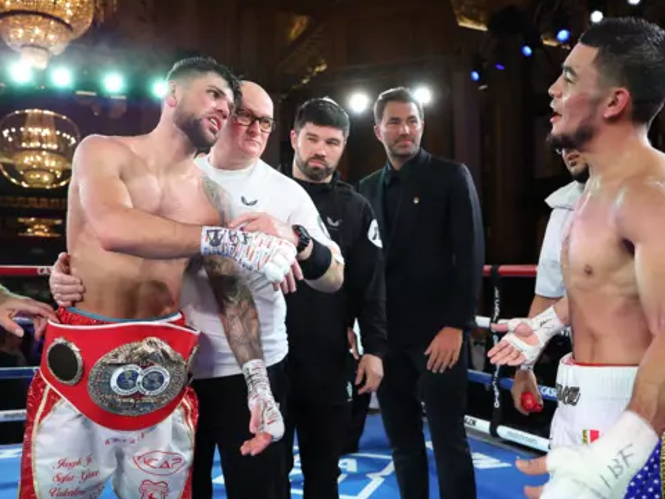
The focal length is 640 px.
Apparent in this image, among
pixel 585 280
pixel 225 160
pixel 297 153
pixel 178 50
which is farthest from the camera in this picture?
pixel 178 50

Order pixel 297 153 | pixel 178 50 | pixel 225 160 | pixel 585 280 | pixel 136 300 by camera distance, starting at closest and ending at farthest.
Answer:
pixel 585 280, pixel 136 300, pixel 225 160, pixel 297 153, pixel 178 50

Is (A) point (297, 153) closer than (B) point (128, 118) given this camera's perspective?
Yes

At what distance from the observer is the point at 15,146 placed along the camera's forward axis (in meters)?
9.40

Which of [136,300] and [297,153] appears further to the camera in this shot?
[297,153]

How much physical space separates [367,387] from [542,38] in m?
8.02

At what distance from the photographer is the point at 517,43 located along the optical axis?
936cm

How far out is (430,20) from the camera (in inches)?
367

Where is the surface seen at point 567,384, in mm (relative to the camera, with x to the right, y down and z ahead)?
(520, 300, 1408)

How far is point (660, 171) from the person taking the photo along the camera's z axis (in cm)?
127

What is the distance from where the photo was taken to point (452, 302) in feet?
8.65

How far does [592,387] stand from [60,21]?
562 cm

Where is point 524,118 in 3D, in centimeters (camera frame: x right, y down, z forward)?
(283, -193, 947)

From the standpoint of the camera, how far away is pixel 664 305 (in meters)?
1.12

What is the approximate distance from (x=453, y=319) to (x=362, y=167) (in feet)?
25.2

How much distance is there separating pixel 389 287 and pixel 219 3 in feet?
24.2

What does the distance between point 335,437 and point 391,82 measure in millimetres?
7414

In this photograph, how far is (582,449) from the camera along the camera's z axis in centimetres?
107

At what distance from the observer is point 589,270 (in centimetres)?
136

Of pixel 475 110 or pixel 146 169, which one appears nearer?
pixel 146 169

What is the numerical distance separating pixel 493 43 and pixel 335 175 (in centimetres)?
734

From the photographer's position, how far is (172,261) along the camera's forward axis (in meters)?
1.78

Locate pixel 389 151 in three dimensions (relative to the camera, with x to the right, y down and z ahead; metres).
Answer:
(0.26, -0.44, 2.86)
